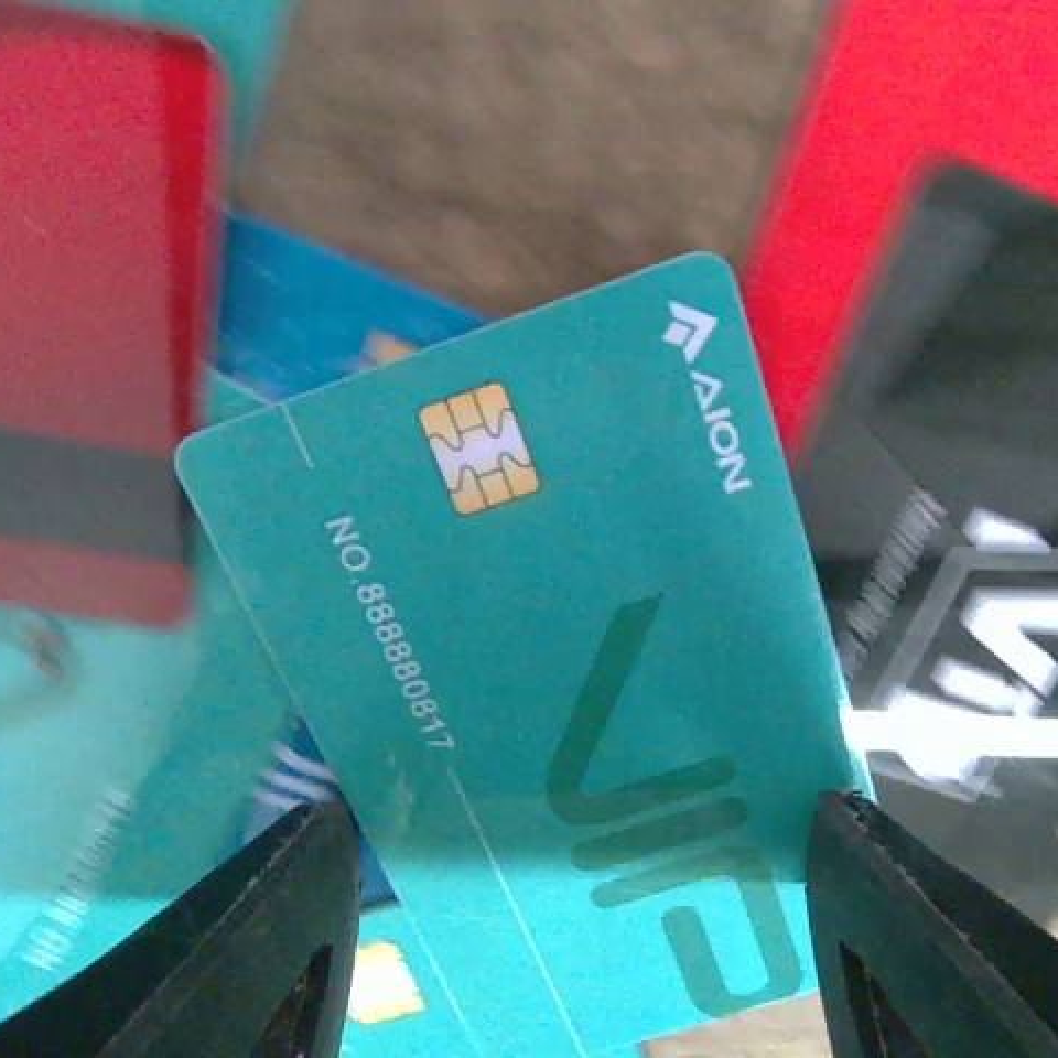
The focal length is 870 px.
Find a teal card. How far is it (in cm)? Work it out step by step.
Position in the image: (514, 552)
Endpoints: (336, 768), (818, 598)
Size in pixels = √((818 − 336)² + (768 − 598)²) = 511 px
Physical size ≈ 5.1 cm
Depth = focal length × physical size / size in pixels = 870 × 5.1 / 511 = 8.7 cm
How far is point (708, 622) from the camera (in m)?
0.08
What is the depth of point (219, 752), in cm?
9.0
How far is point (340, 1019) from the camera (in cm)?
8.9
